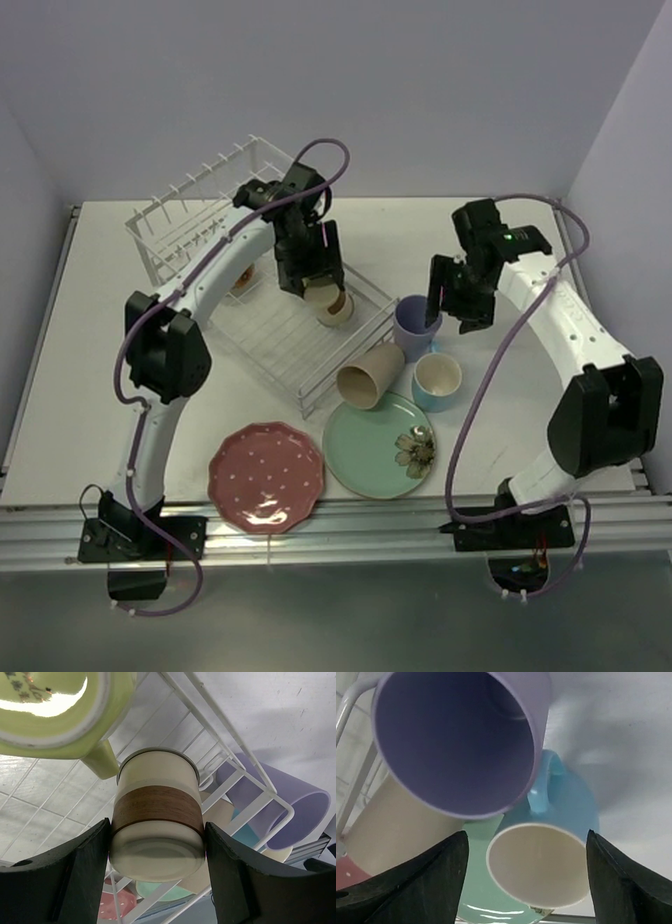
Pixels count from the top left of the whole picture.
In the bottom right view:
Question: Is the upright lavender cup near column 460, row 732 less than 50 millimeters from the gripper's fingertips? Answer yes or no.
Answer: No.

